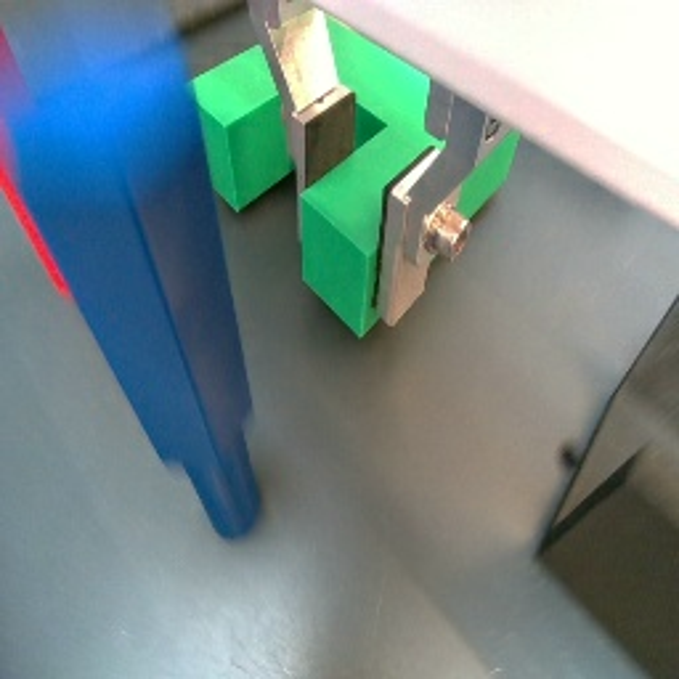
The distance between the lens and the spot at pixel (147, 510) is 12.4 centimeters.
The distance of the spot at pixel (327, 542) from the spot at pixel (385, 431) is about 3.4 centimeters.
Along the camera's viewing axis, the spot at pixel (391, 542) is 12.2 centimeters out.
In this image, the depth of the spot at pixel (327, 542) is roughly 12.2 centimeters.
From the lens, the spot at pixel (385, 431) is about 13.9 centimeters away.
